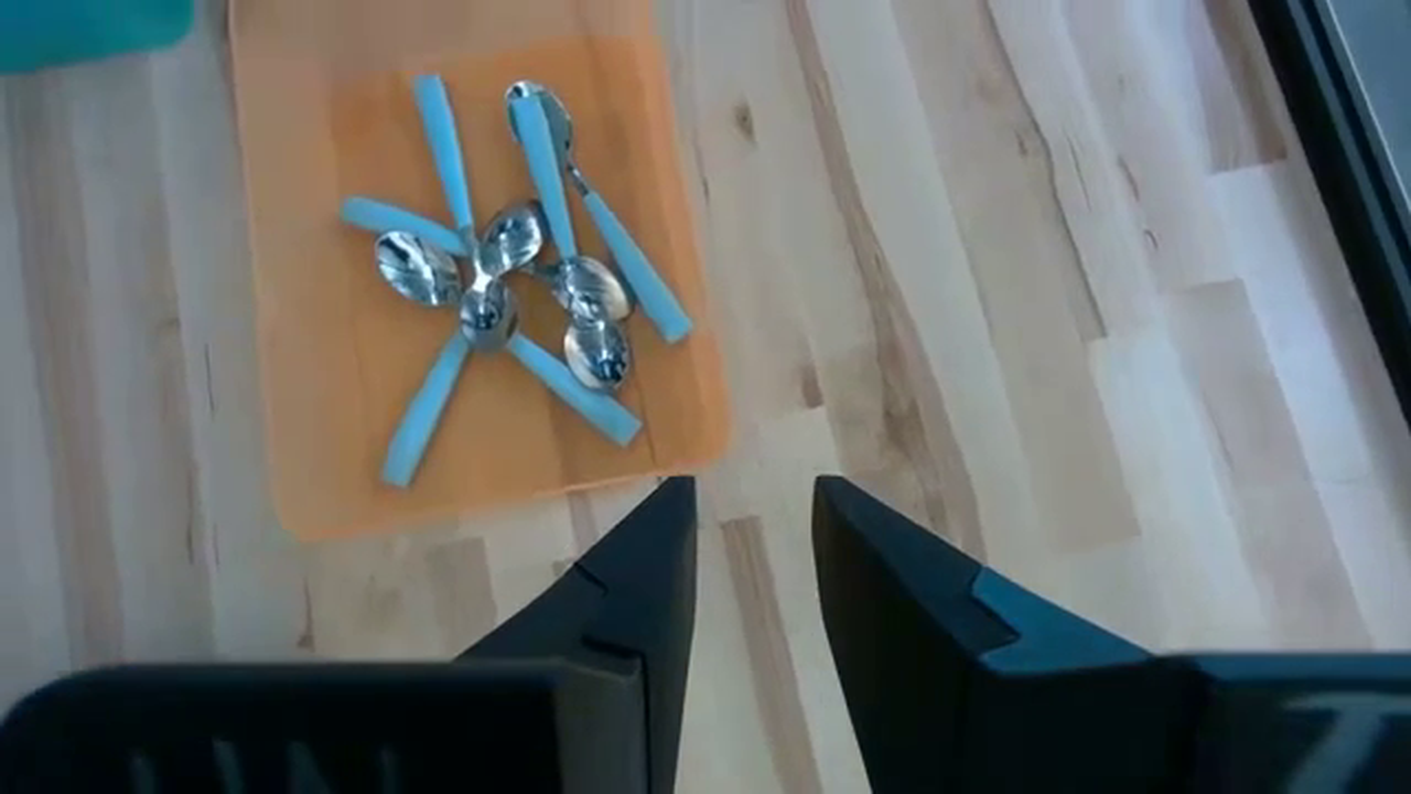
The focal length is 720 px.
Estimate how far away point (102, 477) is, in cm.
35.3
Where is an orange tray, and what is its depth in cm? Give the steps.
Position in the image: (331, 54)
Edge pixels: (253, 272), (690, 231)
Size in the image = √((690 − 253)² + (272 − 231)²) = 439 px
Real size ≈ 22.6 cm
Distance from the camera = focal length × real size / size in the image = 720 × 22.6 / 439 = 37.1 cm
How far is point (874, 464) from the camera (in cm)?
35.0
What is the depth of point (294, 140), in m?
0.378
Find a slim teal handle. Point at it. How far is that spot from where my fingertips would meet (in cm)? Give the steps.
Where the fingertips would meet: pixel (771, 516), depth ≈ 10.9 cm
Slim teal handle: pixel (413, 433), depth ≈ 34.5 cm
Forward = object depth − fingertip depth = 34.5 − 10.9 = 23.6 cm
Right of the fingertips ≈ -14.9 cm
Down from the fingertips ≈ 0.1 cm
Straight-line distance = √(forward² + right² + down²) = √(23.6² + (-14.9)² + 0.1²) = 27.9 cm
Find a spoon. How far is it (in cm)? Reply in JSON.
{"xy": [664, 309], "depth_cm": 35.4}
